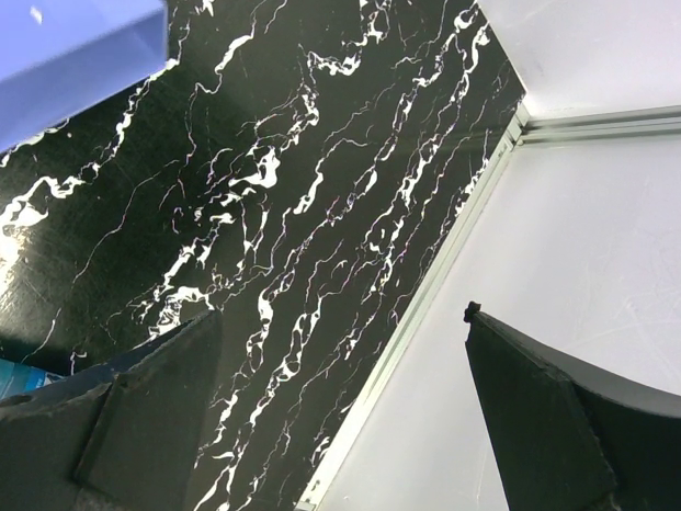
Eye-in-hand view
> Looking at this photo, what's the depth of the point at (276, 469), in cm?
roughly 49cm
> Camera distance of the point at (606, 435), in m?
roughly 0.07m
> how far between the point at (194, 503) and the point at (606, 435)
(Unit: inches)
roughly 19in
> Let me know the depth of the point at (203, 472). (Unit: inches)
roughly 17in
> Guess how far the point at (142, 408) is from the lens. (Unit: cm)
roughly 9cm
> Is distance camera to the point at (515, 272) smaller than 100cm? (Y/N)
Y
